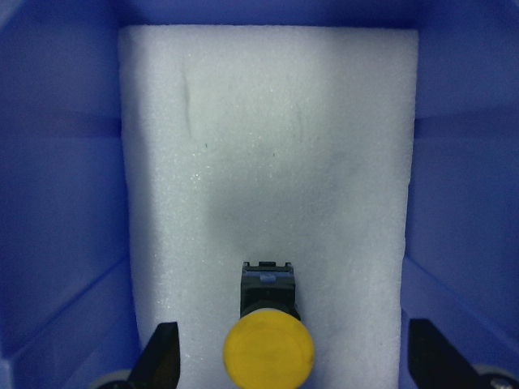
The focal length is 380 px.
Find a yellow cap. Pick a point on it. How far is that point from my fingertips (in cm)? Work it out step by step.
Where the fingertips would meet: at (290, 330), depth ≈ 16.0 cm
Yellow cap: at (269, 346), depth ≈ 15.5 cm
Forward = object depth - fingertip depth = 15.5 - 16.0 = -0.5 cm
Right of the fingertips ≈ -0.9 cm
Down from the fingertips ≈ 0.4 cm
Total distance = √(forward² + right² + down²) = √((-0.5)² + (-0.9)² + 0.4²) = 1.1 cm
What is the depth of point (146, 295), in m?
0.23
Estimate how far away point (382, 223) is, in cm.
22.5
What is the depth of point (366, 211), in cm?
22.4
